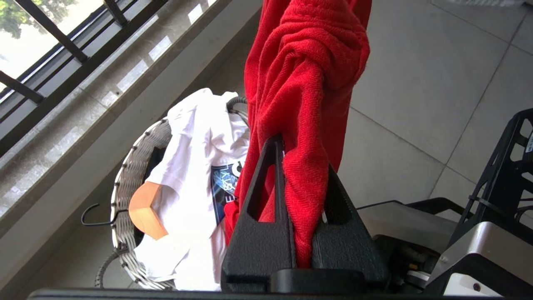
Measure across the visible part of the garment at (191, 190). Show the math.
Actual span ≈ 37.1 cm
Edges: (174, 280), (211, 92)
Span in pixels = sqrt((211 - 174)^2 + (280 - 92)^2) = 192 px
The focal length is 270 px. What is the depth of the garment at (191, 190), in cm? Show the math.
Distance = focal length * actual span / span in pixels = 270 * 37.1 / 192 = 52.2 cm
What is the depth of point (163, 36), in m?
0.71
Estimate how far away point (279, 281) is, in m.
0.07
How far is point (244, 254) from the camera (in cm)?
8.0
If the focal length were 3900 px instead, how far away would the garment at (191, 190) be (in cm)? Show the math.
Distance = focal length * actual span / span in pixels = 3900 * 37.1 / 192 = 753.6 cm
